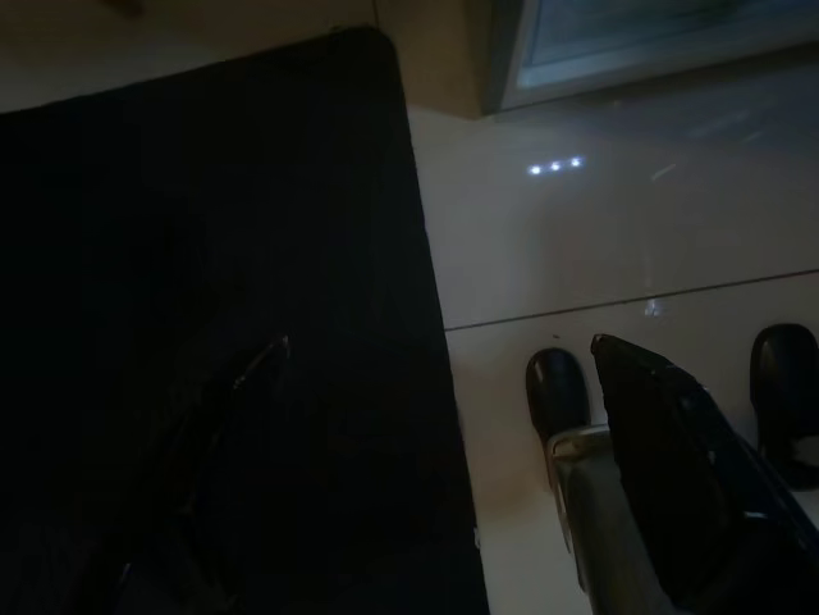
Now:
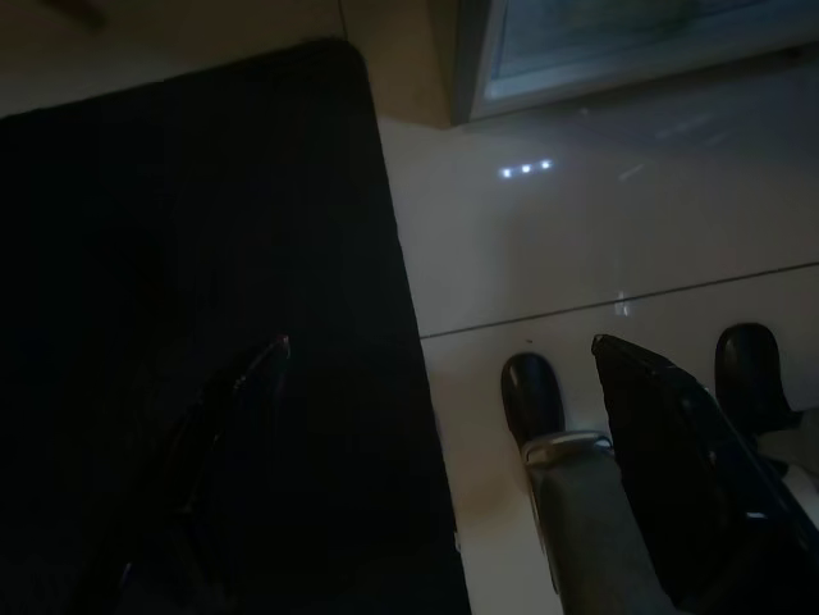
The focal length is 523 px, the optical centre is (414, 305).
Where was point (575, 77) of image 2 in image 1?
[610, 66]
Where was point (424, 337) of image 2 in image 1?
[448, 329]
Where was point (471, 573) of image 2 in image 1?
[490, 570]
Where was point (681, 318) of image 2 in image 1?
[714, 316]
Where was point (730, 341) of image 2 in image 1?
[767, 342]
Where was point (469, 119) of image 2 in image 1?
[499, 109]
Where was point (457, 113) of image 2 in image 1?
[488, 102]
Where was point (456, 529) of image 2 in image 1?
[476, 525]
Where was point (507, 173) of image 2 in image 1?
[537, 166]
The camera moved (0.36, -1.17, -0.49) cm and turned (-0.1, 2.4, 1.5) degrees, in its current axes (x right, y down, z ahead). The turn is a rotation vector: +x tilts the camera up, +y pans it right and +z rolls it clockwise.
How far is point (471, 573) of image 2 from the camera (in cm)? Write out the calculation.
Match in image 1: (490, 570)
Lens distortion: small
Corrected for the turn = (490, 570) rotated by (0.1, -2.4, -1.5) degrees = (475, 566)
Shift in y = 566 - 573 = -7 px, too small to triangulate
Depth: about 61.0 cm
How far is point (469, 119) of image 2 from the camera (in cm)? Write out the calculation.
Match in image 1: (499, 109)
Lens distortion: small
Corrected for the turn = (499, 109) rotated by (0.1, -2.4, -1.5) degrees = (472, 107)
Shift in y = 107 - 119 = -12 px
Pixels from centre = 107 - 305 = -198 px
Depth = (focal length * move down - pixels from centre * move ahead) / shift = (523 * (-1.17) - (-198) * (-0.49)) / (-12) = (-611.91 - 97.02) / (-12) = -708.93 / (-12) = 59.1 cm
